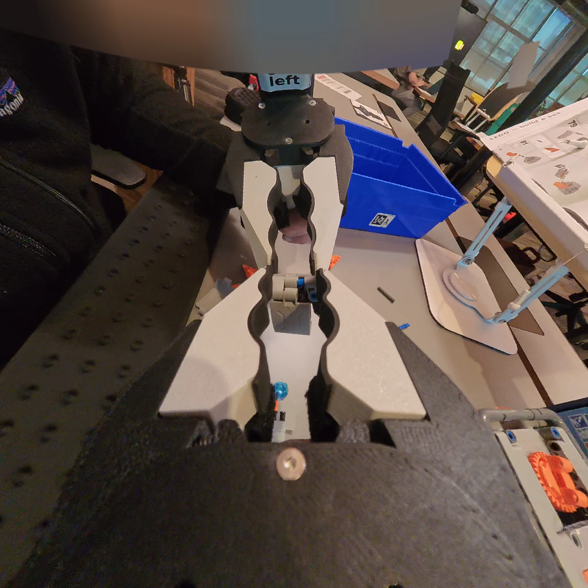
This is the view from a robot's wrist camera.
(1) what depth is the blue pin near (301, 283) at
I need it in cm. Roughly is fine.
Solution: About 14 cm.
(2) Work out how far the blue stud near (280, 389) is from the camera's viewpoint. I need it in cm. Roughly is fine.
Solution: About 23 cm.
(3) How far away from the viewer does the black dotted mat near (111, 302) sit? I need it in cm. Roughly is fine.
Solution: About 21 cm.
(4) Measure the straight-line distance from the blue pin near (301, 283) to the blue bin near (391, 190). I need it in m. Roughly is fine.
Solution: About 0.32 m.
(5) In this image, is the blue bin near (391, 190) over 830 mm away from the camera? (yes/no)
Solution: No.
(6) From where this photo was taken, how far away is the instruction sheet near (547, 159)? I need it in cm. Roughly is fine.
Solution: About 36 cm.
